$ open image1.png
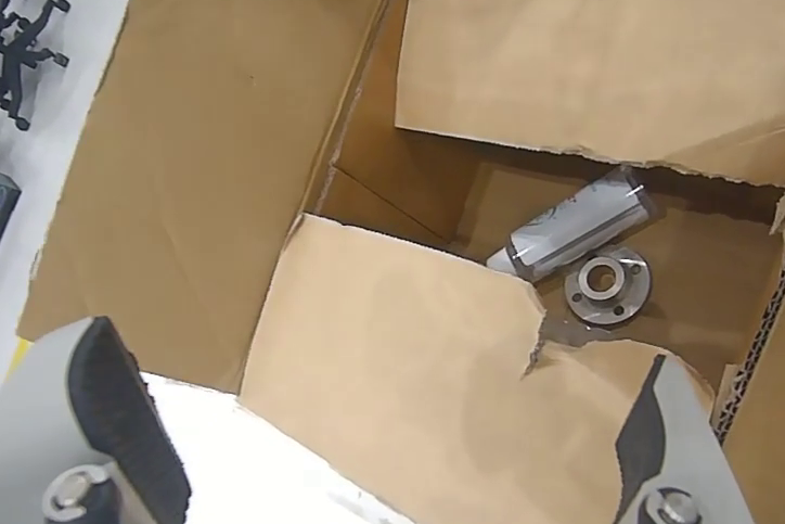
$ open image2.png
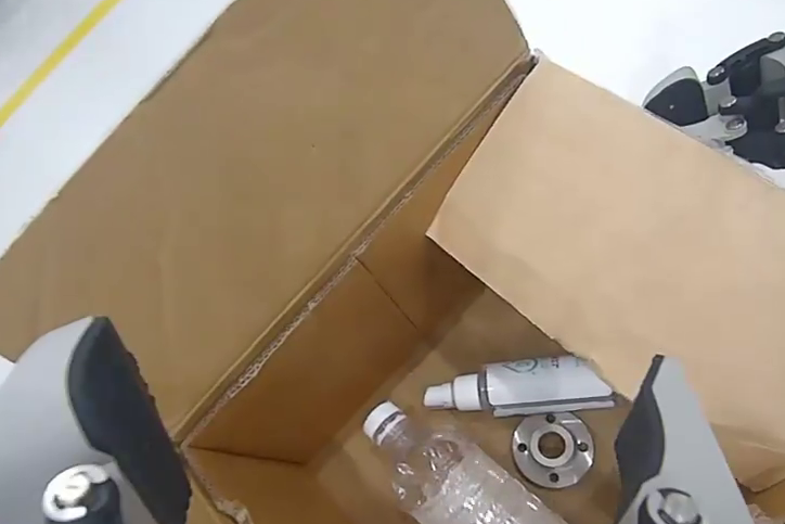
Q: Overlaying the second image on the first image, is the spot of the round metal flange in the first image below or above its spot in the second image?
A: above
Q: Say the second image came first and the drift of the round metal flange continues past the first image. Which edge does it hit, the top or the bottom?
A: the top
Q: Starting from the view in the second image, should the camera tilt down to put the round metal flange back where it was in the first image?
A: yes
